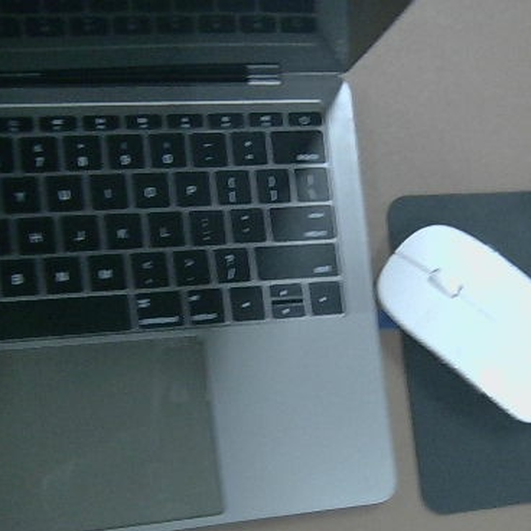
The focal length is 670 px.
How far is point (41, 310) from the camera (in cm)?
30.5
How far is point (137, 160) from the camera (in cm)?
31.5
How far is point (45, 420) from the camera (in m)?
0.304
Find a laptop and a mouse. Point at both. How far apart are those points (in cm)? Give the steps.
Laptop: at (114, 335), depth ~ 31.2 cm
Mouse: at (448, 287), depth ~ 32.3 cm
Difference across the image ~ 15.9 cm
Depth difference = 32.3 - 31.2 = 1.1 cm
Distance = sqrt(difference across the image**2 + depth difference**2) = sqrt(15.9**2 + 1.1**2) = 15.9 cm
